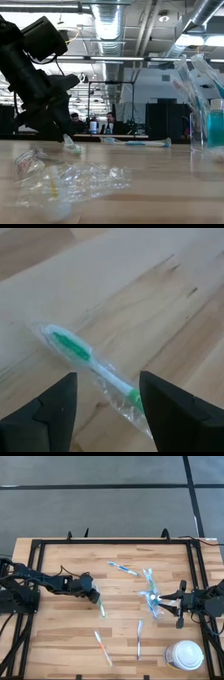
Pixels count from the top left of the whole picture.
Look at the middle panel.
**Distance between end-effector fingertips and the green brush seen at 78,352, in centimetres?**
~3 cm.

